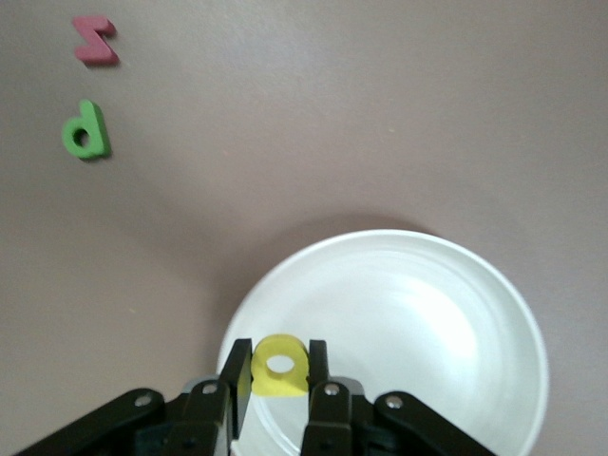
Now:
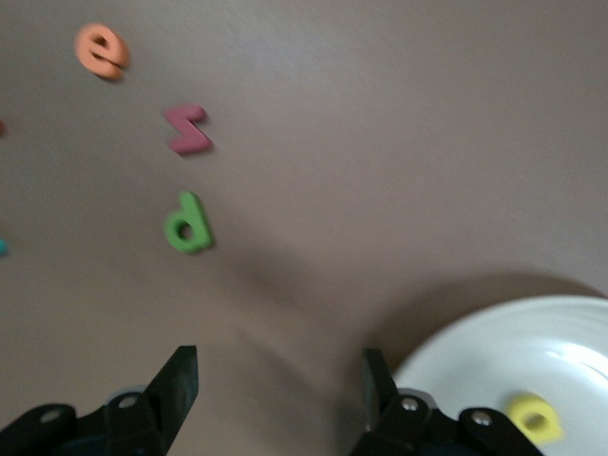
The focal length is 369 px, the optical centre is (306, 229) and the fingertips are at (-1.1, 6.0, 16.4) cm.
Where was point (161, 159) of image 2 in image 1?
[65, 64]
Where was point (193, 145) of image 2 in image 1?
[98, 57]
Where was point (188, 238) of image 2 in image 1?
[84, 145]
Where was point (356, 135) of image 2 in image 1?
[252, 71]
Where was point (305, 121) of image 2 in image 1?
[207, 51]
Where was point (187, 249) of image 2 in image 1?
[82, 155]
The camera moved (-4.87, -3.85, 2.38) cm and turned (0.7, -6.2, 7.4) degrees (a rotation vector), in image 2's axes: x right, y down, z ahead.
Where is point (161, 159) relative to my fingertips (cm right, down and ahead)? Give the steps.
Match in image 1: (65, 64)
Lens distortion: small
Corrected for the turn = (65, 64) rotated by (-0.7, 6.2, -7.4) degrees = (102, 107)
Disparity in x = 102 - 161 = -59 px
Pixels from centre = 102 - 306 = -204 px
Depth = (focal length × move right - pixels from centre × move ahead) / disparity = (369 × (-4.87) - (-204) × 2.38) / (-59) = (-1797.03 - (-485.52)) / (-59) = -1311.51 / (-59) = 22.2 cm
Right of the camera = (x - centre x) × depth / focal length = (161 - 306) × 22.2 / 369 = -8.7 cm
Down from the camera = (y - centre y) × depth / focal length = (159 - 229) × 22.2 / 369 = -4.2 cm
From the fingertips = (right, down, depth) - fingertips = (-8.7, -4.2, 22.2) - (-1.1, 6.0, 16.4) = (-7.6, -10.2, 5.8) cm
Between the fingers? no
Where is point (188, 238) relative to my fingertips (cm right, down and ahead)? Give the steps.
Match in image 1: (84, 145)
Lens distortion: small
Corrected for the turn = (84, 145) rotated by (-0.7, 6.2, -7.4) degrees = (128, 179)
Disparity in x = 128 - 188 = -60 px
Pixels from centre = 128 - 306 = -178 px
Depth = (focal length × move right - pixels from centre × move ahead) / disparity = (369 × (-4.87) - (-178) × 2.38) / (-60) = (-1797.03 - (-423.64)) / (-60) = -1373.39 / (-60) = 22.9 cm
Right of the camera = (x - centre x) × depth / focal length = (188 - 306) × 22.9 / 369 = -7.3 cm
Down from the camera = (y - centre y) × depth / focal length = (238 - 229) × 22.9 / 369 = 0.6 cm
From the fingertips = (right, down, depth) - fingertips = (-7.3, 0.6, 22.9) - (-1.1, 6.0, 16.4) = (-6.2, -5.4, 6.5) cm
Between the fingers? no
